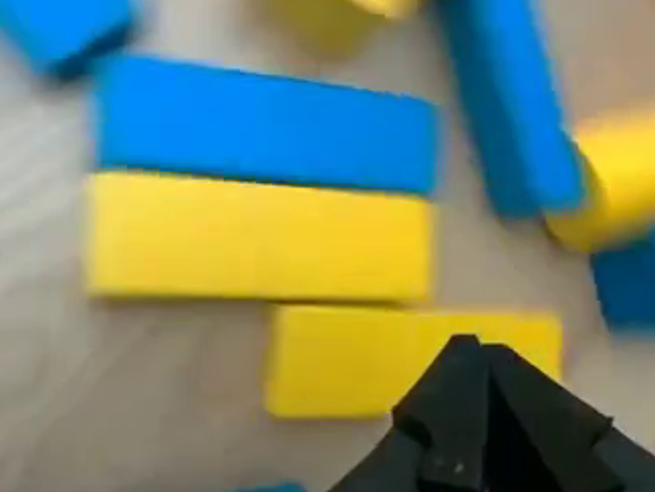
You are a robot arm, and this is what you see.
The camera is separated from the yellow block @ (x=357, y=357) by 15cm.
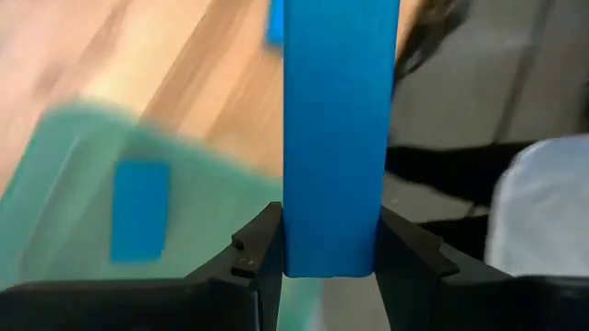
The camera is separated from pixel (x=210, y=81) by 23cm.
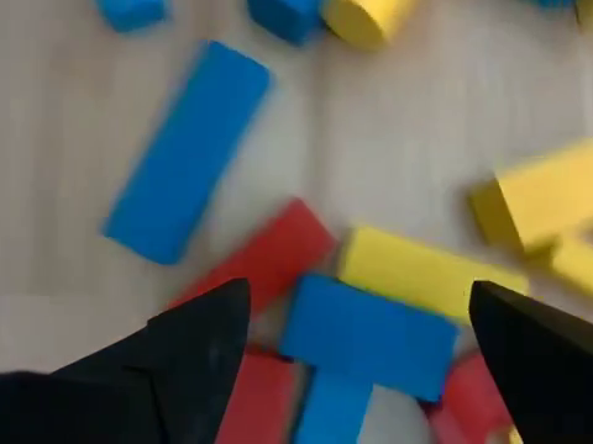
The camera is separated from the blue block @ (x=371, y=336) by 14cm.
